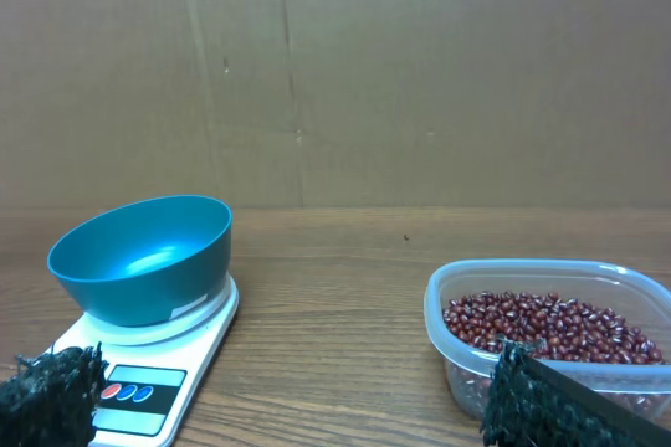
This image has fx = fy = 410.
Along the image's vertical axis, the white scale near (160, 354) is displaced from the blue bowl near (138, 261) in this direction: down.
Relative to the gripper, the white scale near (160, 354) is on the left.
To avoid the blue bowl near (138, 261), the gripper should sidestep right.
